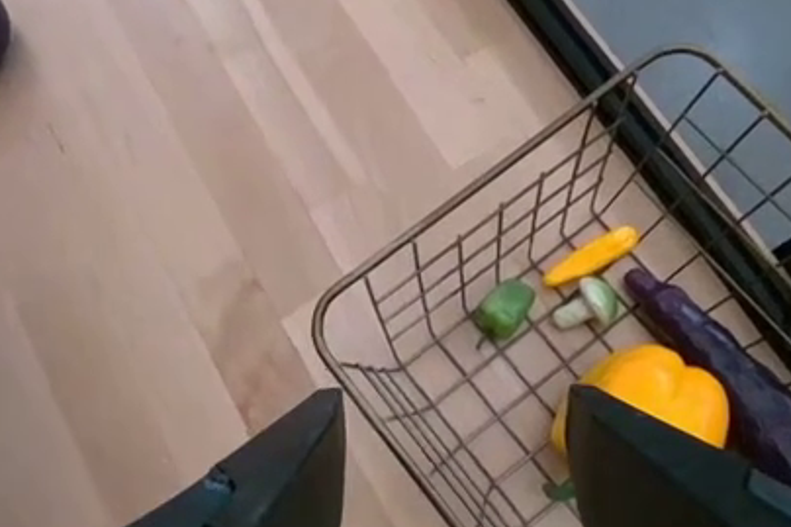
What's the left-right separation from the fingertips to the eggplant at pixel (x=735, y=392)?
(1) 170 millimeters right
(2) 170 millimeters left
1
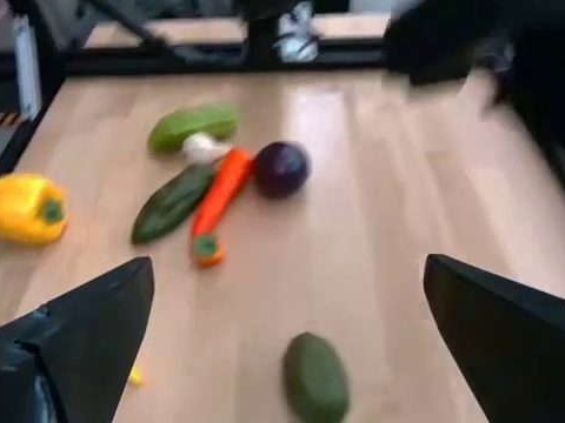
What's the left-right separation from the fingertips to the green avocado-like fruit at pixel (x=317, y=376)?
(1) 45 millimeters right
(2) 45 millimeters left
1
